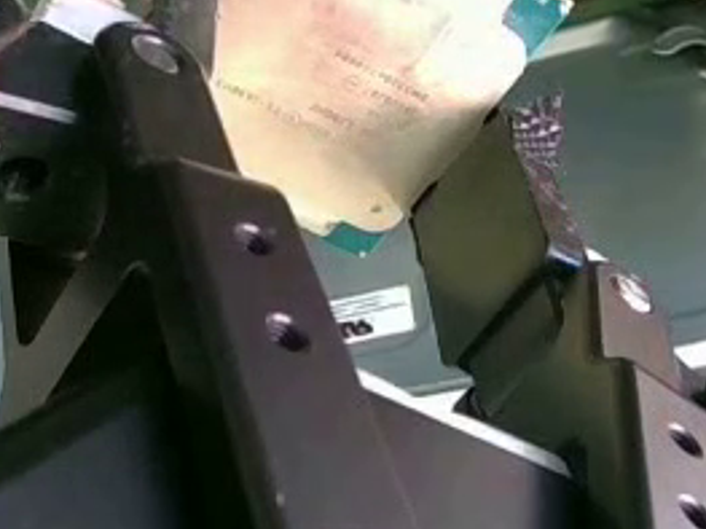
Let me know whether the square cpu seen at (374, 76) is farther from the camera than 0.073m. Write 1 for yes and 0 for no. 1
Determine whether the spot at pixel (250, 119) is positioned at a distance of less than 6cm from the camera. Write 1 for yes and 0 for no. 0
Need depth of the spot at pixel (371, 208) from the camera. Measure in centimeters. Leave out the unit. 15.9
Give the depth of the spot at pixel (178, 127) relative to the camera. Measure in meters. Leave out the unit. 0.098
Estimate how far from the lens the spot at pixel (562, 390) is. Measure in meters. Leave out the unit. 0.112
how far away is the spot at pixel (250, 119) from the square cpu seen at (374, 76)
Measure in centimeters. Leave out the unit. 1.8
